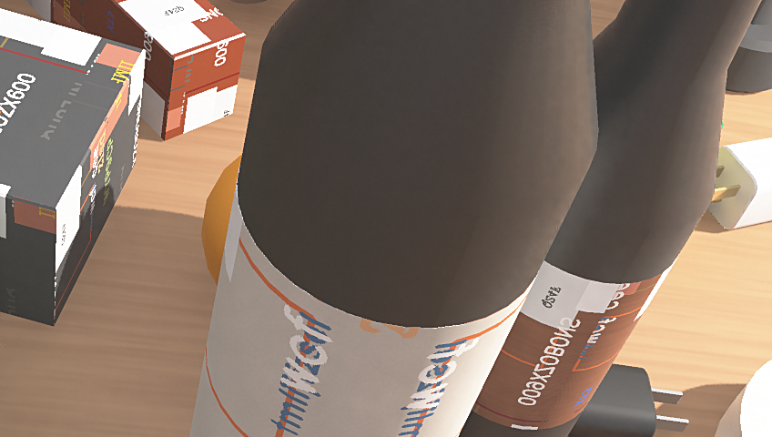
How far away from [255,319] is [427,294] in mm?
48

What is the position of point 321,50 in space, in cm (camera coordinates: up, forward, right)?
(3.3, 21.8, -1.3)

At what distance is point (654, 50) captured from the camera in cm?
28.0

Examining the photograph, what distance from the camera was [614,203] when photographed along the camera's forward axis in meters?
0.298

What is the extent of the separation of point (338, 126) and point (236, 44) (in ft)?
0.877

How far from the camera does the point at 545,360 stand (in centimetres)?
34.3

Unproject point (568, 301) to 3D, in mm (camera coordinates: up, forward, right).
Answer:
(-24, 324, 53)

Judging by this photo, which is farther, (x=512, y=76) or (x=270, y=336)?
(x=270, y=336)

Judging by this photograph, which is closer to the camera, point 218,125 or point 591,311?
point 591,311

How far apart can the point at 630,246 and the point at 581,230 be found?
0.014 metres

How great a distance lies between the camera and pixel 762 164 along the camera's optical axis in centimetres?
51.2

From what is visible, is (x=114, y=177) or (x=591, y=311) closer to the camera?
(x=591, y=311)

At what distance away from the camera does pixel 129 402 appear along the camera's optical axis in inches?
15.31

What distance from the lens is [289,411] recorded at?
272 millimetres

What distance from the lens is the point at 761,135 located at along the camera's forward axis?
587mm

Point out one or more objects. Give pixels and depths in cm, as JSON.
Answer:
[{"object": "plug", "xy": [743, 184], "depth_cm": 51.0}]

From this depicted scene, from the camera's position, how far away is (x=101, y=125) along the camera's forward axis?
39.2cm
